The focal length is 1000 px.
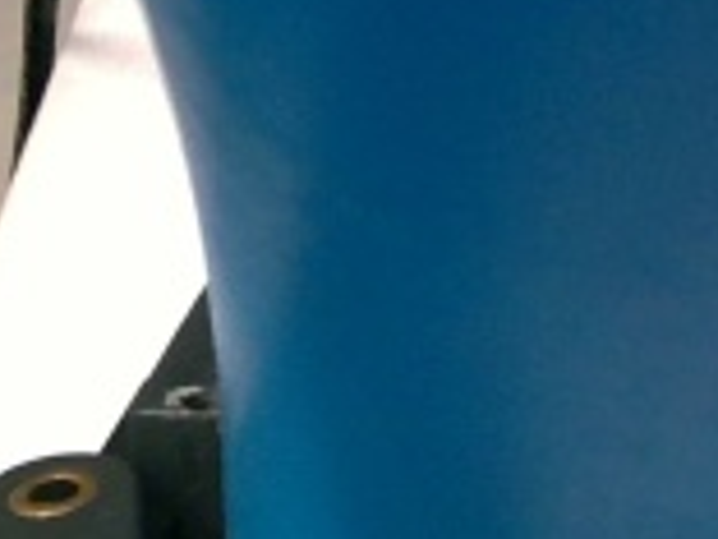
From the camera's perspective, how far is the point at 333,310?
0.056 metres

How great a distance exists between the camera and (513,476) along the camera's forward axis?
0.186ft

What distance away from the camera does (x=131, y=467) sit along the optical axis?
8.3 centimetres

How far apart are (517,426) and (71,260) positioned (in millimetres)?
217

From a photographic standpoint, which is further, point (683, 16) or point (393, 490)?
point (393, 490)

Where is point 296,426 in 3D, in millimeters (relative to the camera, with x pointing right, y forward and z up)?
(-4, 63, -10)

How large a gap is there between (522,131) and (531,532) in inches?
1.02

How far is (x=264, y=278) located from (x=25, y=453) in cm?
17.2

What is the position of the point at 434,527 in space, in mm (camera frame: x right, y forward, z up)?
(5, 61, -16)

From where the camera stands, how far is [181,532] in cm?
8.4

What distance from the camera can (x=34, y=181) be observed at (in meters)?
0.278

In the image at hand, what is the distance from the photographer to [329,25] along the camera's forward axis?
45 mm

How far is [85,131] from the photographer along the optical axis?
29.5cm

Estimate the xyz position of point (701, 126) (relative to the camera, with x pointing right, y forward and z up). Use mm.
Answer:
(15, 43, 6)

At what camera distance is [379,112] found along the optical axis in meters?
0.047

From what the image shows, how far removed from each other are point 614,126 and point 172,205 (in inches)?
9.29

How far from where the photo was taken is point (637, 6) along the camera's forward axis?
40 mm

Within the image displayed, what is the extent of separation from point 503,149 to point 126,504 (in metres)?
0.046
